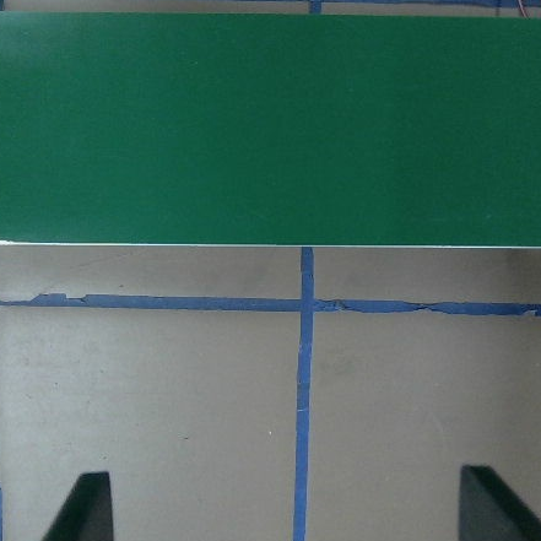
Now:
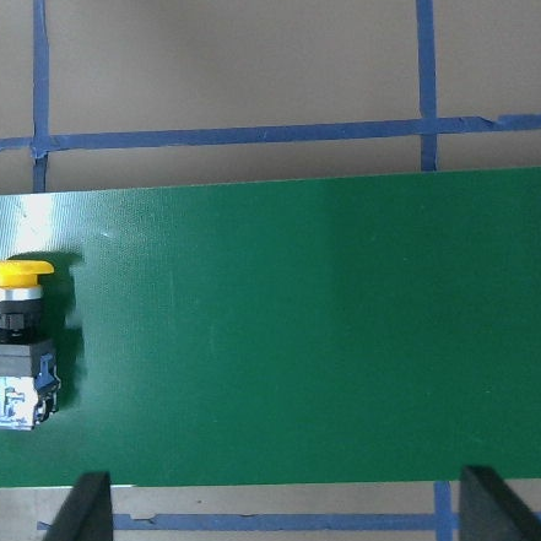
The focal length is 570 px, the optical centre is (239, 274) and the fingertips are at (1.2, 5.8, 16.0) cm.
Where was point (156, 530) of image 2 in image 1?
[86, 306]
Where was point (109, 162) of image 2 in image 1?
[55, 6]
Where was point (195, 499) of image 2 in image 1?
[118, 284]
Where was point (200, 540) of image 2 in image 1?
[120, 315]
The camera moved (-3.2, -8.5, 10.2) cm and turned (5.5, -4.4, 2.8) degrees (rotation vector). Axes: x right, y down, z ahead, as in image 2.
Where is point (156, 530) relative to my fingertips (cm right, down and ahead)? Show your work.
Same point in image 1: (86, 306)
Lens distortion: small
Without the rotation = (86, 306) rotated by (-5.5, 4.4, -2.8) degrees = (134, 367)
Disparity in y = 367 - 530 = -163 px
Pixels from centre = 367 - 274 = 93 px
Depth = (focal length × move down - pixels from centre × move ahead) / disparity = (570 × (-8.5) - 93 × 10.2) / (-163) = (-4845 - 948.6) / (-163) = -5793.6 / (-163) = 35.5 cm
Right of the camera = (x - centre x) × depth / focal length = (156 - 239) × 35.5 / 570 = -5.2 cm
Down from the camera = (y - centre y) × depth / focal length = (530 - 274) × 35.5 / 570 = 15.9 cm
Offset = (right, down, depth) - fingertips = (-5.2, 15.9, 35.5) - (1.2, 5.8, 16.0) = (-6.4, 10.1, 19.5) cm
Is that point where the fingertips would close? no
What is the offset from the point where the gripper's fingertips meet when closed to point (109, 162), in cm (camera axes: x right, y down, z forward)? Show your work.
Same point in image 1: (55, 6)
Lens distortion: small
Without the rotation = (55, 6) rotated by (-5.5, 4.4, -2.8) degrees = (97, 83)
Disparity in y = 83 - 162 = -79 px
Pixels from centre = 83 - 274 = -191 px
Depth = (focal length × move down - pixels from centre × move ahead) / disparity = (570 × (-8.5) - (-191) × 10.2) / (-79) = (-4845 - (-1948.2)) / (-79) = -2896.8 / (-79) = 36.7 cm
Right of the camera = (x - centre x) × depth / focal length = (109 - 239) × 36.7 / 570 = -8.4 cm
Down from the camera = (y - centre y) × depth / focal length = (162 - 274) × 36.7 / 570 = -7.2 cm
Offset = (right, down, depth) - fingertips = (-8.4, -7.2, 36.7) - (1.2, 5.8, 16.0) = (-9.6, -13.0, 20.7) cm
Is that point where the fingertips would close? no
